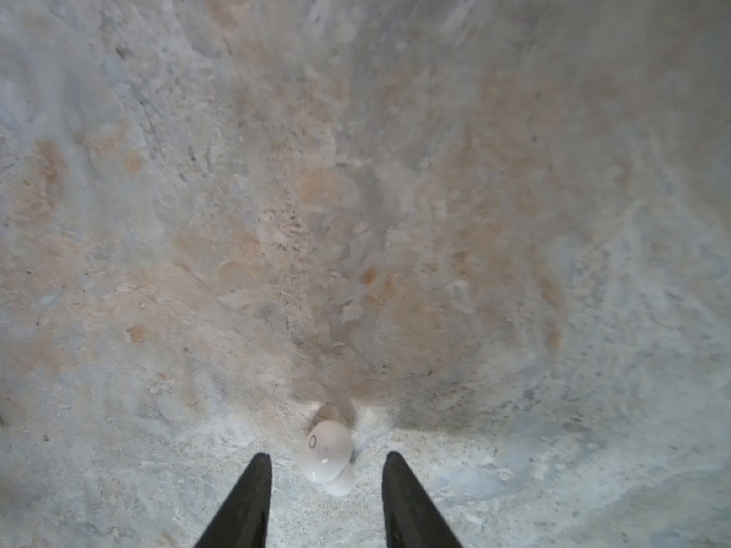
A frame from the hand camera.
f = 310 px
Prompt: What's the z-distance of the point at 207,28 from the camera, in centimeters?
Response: roughly 8.3 cm

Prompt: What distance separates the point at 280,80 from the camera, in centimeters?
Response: roughly 8.5 cm

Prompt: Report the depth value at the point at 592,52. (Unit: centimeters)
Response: roughly 8.1 cm

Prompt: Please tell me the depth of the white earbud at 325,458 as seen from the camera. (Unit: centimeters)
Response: roughly 10.6 cm

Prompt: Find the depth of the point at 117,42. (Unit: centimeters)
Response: roughly 8.5 cm

